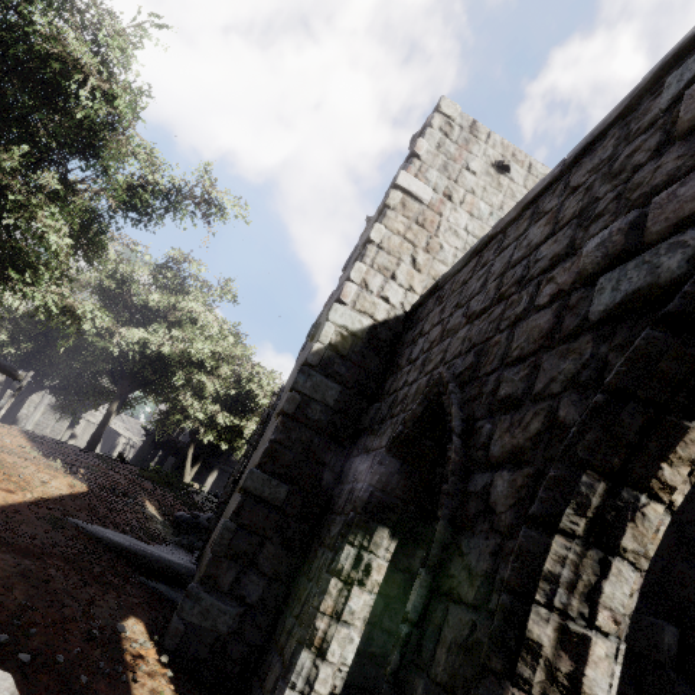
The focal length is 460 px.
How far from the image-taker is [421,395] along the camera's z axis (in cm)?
458

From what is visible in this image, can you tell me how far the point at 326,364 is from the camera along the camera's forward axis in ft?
23.3

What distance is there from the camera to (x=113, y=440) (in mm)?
46056

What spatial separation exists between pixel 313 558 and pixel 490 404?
11.3ft

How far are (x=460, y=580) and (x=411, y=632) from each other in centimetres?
45

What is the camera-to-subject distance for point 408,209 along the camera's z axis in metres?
8.46

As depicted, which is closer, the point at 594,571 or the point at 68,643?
the point at 594,571

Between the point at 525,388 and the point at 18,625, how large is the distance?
207 inches

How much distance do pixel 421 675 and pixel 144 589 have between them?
5710 mm

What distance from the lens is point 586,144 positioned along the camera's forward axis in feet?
13.5

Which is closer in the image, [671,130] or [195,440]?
[671,130]

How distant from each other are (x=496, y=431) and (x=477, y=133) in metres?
8.16

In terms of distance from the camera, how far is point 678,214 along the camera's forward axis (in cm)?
241

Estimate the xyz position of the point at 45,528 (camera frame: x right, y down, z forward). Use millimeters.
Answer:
(-4482, 2702, 6602)

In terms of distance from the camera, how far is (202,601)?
5586 mm

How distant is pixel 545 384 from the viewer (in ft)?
9.14

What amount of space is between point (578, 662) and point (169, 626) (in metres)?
5.57

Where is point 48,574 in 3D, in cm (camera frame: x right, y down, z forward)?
(-356, 272, 525)

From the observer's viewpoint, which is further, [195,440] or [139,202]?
[195,440]

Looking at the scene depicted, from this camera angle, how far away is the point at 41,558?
5.65 metres

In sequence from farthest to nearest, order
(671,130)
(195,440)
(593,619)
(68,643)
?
(195,440), (68,643), (671,130), (593,619)

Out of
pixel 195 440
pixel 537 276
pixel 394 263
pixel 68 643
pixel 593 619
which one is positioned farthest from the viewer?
pixel 195 440

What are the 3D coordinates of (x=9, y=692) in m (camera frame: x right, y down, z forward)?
(-1.91, 1.96, 2.43)
